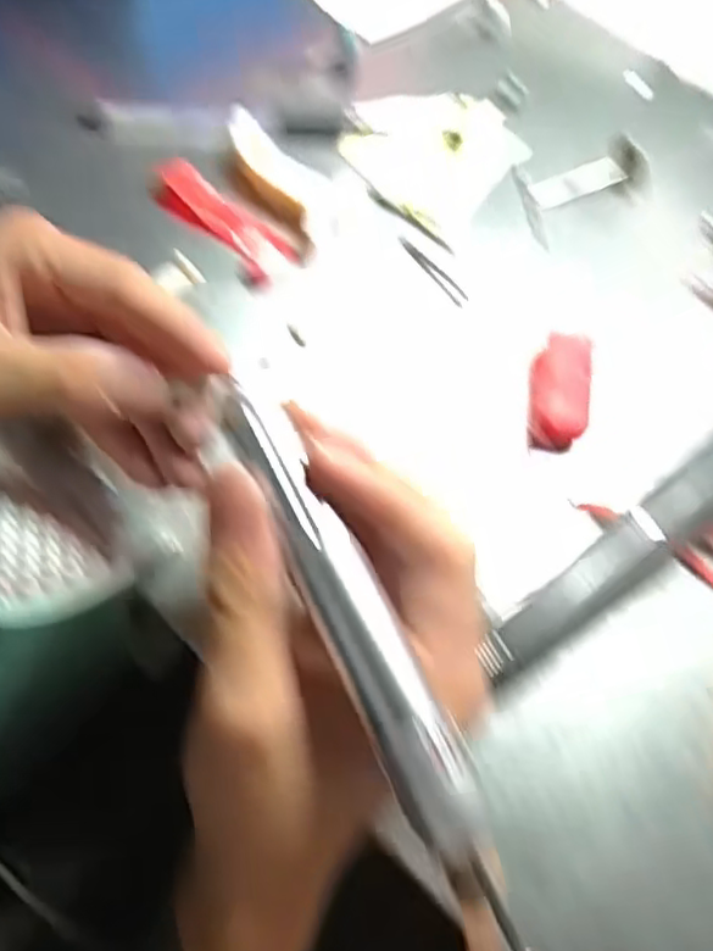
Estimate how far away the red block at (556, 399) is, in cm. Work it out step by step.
Edges: (562, 332), (556, 452)
Actual span ≈ 4.4 cm
Span in the image = sqrt((562 - 556)^2 + (452 - 332)^2) = 120 px
Focal length ≈ 810 px
Distance from the camera = focal length * actual span / span in the image = 810 * 4.4 / 120 = 29.7 cm
